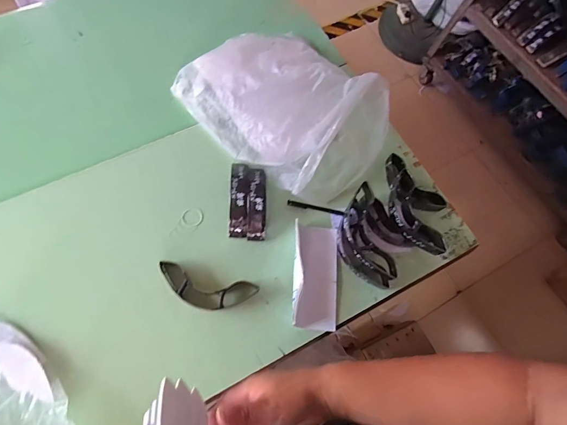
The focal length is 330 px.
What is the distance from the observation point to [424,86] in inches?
68.28

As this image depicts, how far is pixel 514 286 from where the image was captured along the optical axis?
1.820 metres

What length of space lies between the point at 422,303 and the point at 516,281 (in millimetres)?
666

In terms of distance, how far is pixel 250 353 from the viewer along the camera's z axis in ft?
2.032

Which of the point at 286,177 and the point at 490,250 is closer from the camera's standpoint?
the point at 286,177

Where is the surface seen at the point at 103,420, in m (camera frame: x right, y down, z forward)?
(-0.322, 0.370, 0.564)

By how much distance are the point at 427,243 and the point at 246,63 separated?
51.1 centimetres

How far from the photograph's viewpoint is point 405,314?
1.472 metres

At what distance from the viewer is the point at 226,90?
70.4 centimetres

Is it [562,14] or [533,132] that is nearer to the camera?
[562,14]

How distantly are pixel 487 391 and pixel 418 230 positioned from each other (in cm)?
38.4

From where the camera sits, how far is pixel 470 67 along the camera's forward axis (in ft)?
5.138

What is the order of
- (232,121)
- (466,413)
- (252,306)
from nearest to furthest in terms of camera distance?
(466,413), (252,306), (232,121)

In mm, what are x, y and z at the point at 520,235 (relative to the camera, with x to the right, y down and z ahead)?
(1102, 107, 1702)

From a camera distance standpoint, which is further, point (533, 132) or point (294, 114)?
point (533, 132)

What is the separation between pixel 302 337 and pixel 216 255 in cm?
22.8

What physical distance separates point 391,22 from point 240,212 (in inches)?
61.77

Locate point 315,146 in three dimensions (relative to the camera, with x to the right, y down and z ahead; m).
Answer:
(0.056, -0.122, 0.629)

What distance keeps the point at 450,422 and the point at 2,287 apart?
2.343 ft

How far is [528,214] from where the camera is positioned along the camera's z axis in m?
1.638

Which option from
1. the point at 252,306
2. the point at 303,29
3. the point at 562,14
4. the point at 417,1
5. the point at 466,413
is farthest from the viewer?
the point at 417,1

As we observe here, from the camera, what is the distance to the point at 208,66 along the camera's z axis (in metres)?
0.724

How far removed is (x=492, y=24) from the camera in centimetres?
130.4
